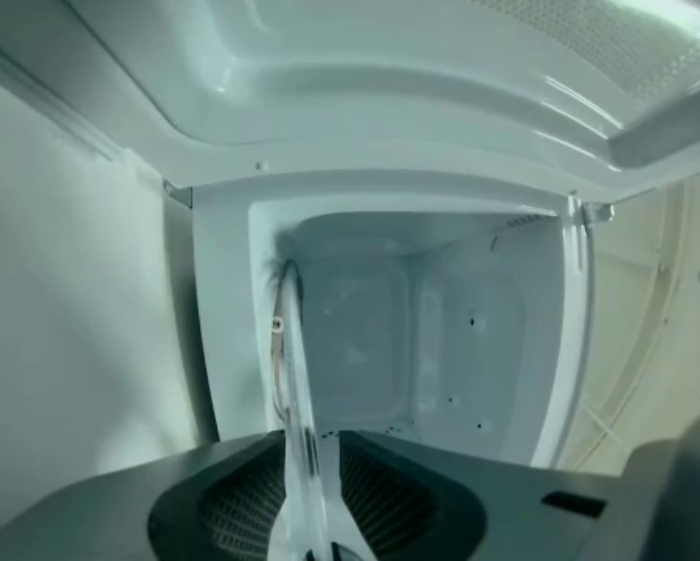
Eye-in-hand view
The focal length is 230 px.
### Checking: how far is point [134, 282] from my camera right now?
~7.5 cm

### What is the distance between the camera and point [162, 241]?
~9.5 cm

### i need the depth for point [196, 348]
~11.2 cm

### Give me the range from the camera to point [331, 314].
~35.4 cm

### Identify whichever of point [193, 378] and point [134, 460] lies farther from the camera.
point [193, 378]

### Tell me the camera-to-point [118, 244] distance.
~6.8 cm

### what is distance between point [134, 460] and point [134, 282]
~7.5 cm

